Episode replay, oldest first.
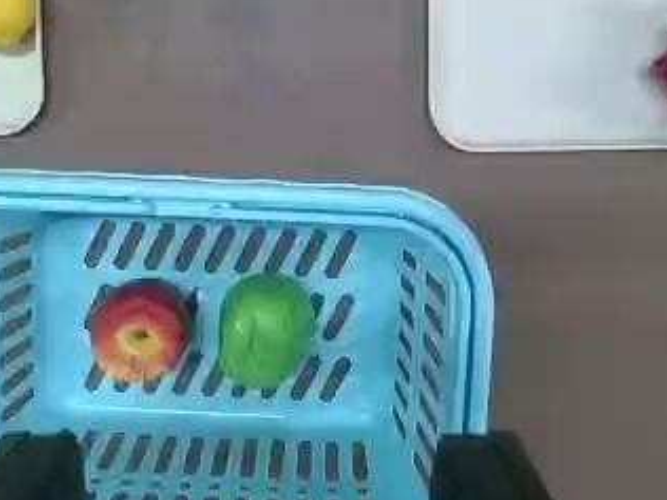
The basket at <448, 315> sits 44.6 cm from the camera.
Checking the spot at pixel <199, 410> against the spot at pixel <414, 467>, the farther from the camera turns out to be the spot at pixel <199, 410>.
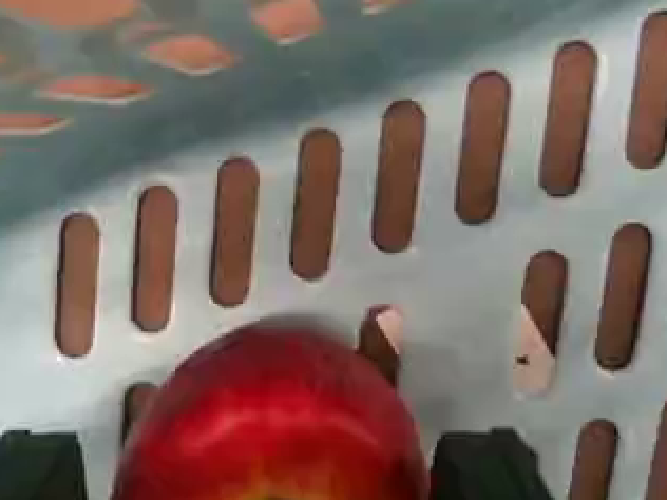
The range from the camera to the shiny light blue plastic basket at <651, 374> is 21.2 cm.
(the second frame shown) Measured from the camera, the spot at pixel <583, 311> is 20.9 cm away.
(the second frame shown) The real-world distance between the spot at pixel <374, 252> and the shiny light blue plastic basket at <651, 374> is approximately 7.7 cm.
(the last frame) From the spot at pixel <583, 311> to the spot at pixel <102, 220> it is 12.4 cm.
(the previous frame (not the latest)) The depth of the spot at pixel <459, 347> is 42.8 cm.
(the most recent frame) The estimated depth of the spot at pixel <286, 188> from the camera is 20.4 cm.
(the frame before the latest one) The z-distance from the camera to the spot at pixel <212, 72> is 56.9 cm.
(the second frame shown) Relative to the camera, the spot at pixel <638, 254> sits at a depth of 20.5 cm.
